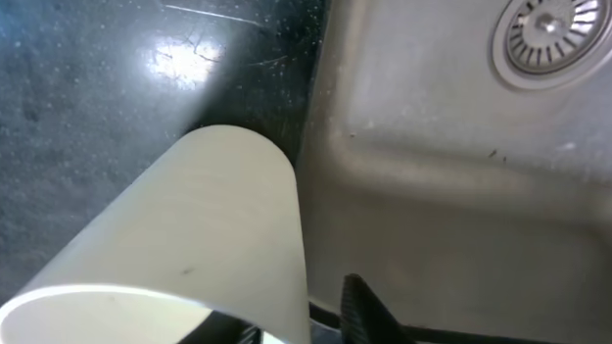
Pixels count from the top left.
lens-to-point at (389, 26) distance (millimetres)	276
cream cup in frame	yes
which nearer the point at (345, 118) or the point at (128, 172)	point at (128, 172)
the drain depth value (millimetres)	290
